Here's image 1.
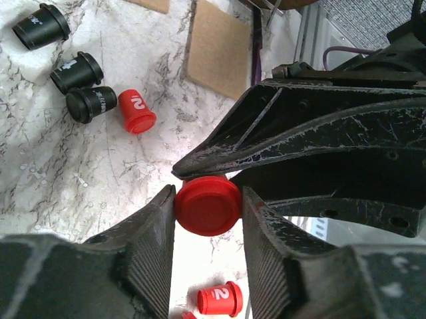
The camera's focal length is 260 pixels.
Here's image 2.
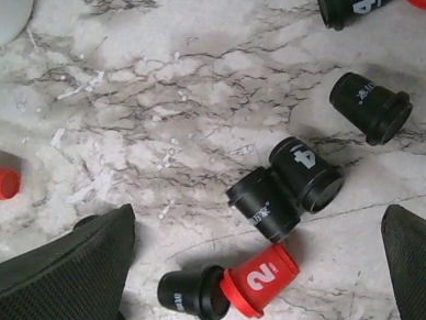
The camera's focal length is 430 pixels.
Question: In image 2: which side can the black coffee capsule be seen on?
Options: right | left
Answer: right

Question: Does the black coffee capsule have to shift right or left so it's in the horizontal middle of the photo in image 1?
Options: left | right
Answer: right

